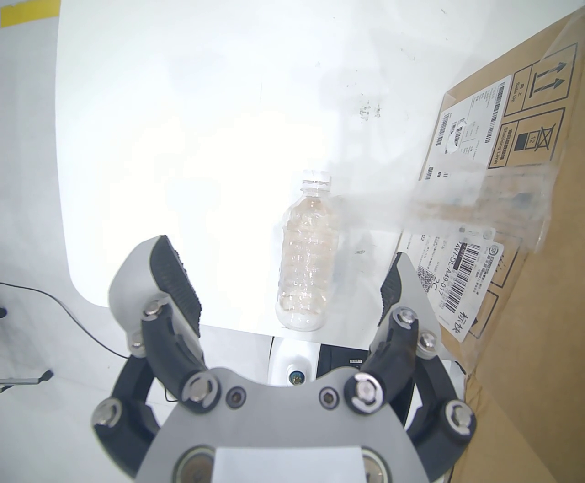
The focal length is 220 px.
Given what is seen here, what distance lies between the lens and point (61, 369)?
119.1cm

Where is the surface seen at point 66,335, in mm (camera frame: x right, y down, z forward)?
(-1214, 513, 1124)

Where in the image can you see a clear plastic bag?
(479, 200)

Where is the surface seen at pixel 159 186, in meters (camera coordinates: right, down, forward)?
(-0.164, -0.075, 0.283)

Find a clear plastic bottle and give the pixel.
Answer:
(305,260)

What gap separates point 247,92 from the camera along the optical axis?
0.247 metres

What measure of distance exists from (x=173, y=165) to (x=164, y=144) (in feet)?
0.089

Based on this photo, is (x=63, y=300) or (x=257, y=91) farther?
(x=63, y=300)

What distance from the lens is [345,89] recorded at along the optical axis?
0.239m

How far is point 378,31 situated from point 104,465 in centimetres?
265.6

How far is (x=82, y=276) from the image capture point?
1.075 feet

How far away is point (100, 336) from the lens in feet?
3.636

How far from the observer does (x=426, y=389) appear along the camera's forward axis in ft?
0.249

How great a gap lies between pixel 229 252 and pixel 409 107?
280 millimetres

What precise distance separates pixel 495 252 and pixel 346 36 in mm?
259

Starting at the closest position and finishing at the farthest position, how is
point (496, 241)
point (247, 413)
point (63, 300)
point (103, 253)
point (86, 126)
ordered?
1. point (247, 413)
2. point (496, 241)
3. point (86, 126)
4. point (103, 253)
5. point (63, 300)

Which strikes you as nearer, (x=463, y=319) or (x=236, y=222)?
(x=463, y=319)

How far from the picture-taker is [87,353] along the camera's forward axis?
3.745ft

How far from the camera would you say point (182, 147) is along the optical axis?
26.8cm
